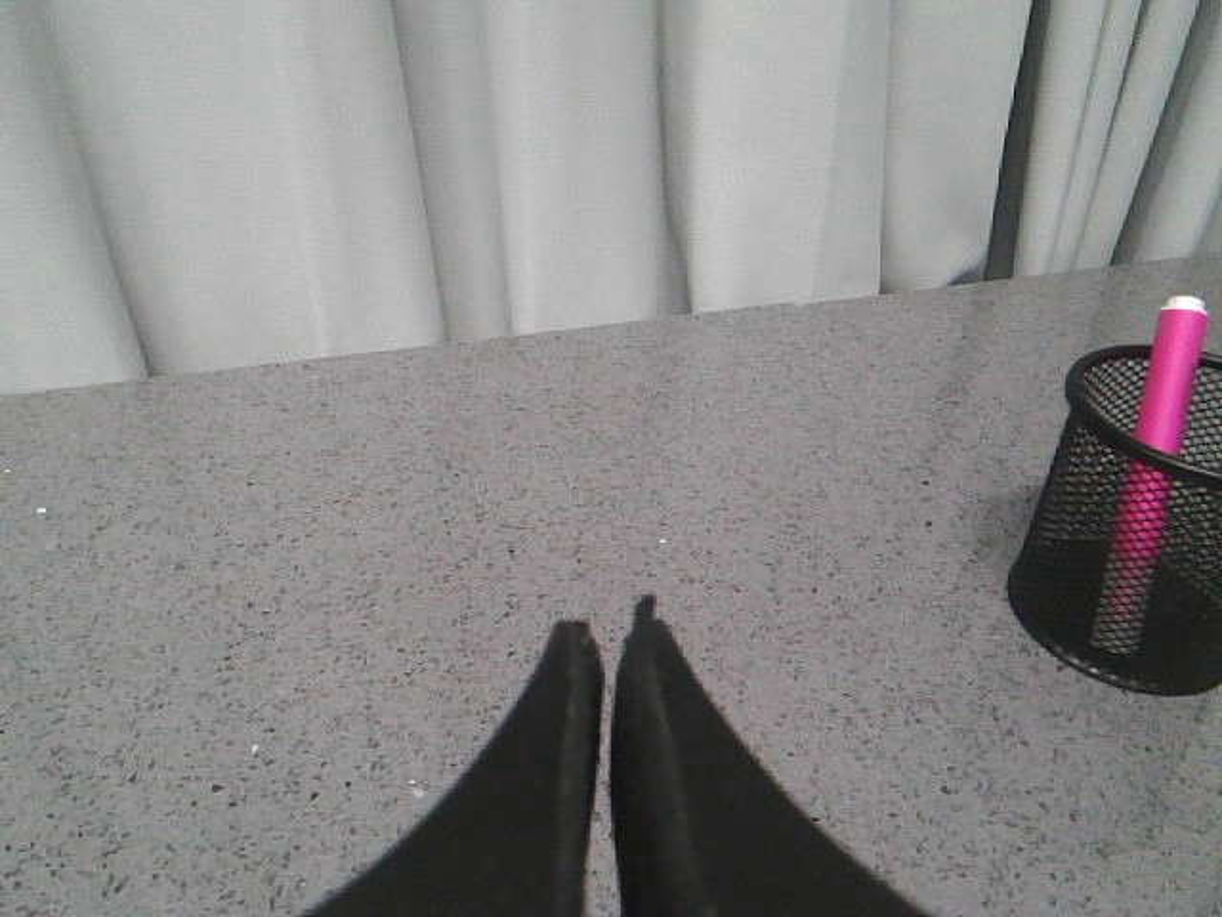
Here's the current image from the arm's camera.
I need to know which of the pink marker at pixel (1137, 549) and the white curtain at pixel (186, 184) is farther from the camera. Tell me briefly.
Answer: The more distant is the white curtain.
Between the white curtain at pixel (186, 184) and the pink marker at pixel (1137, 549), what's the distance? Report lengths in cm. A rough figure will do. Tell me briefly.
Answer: Best guess: 46 cm.
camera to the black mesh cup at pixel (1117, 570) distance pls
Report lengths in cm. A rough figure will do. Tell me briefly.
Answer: It's about 33 cm away.
